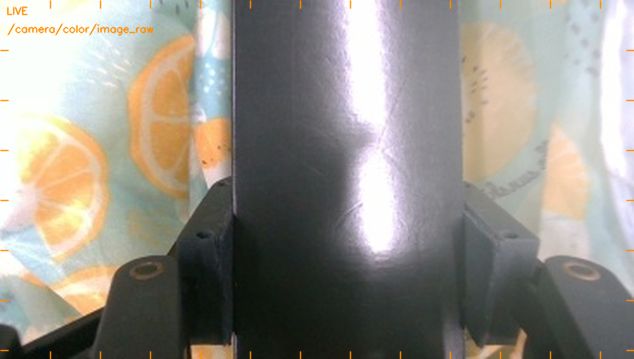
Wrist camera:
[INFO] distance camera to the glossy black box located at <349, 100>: 8.5 cm
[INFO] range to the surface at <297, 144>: 8.4 cm
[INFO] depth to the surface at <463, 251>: 8.4 cm
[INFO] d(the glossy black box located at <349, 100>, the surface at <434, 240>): 3.6 cm
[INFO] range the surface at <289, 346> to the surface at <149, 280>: 3.4 cm
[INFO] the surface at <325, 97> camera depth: 8.5 cm
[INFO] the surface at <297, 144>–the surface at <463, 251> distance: 4.4 cm
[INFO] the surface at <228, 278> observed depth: 7.9 cm
